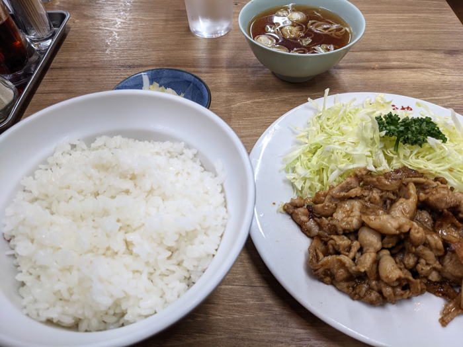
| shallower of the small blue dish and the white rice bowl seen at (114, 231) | the white rice bowl |
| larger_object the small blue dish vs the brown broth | the brown broth |
